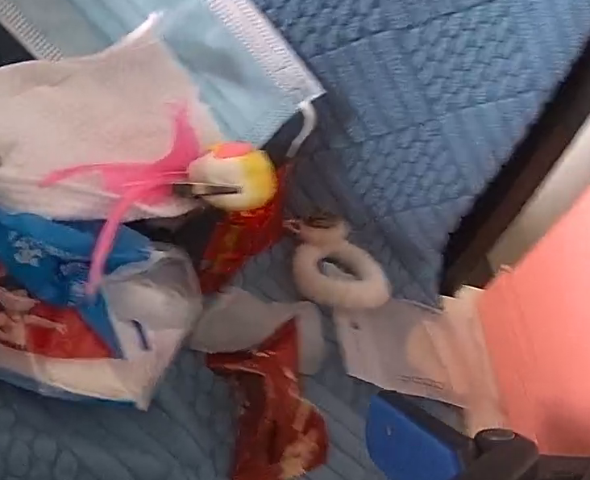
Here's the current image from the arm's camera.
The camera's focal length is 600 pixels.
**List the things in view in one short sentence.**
There is a light blue face mask, a white cloth or tissue, a small yellow and white object with pink strands, red shiny wrappers, a blue and white plastic packet, a pale ring-shaped item and a blue quilted fabric.

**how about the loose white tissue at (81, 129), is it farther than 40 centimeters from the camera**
no

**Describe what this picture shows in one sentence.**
A close-up, slightly blurry view looks down at a jumble of wrappers, a face mask and other small items scattered on a blue quilted fabric.

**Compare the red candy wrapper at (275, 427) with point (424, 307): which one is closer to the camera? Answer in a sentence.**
The red candy wrapper at (275, 427) is closer to the camera.

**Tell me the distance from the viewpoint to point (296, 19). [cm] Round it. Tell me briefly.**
Approximately 30 centimeters.

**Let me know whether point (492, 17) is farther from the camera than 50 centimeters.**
no

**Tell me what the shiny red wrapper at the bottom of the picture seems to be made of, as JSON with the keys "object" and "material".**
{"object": "shiny red wrapper", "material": "foil or plastic film"}

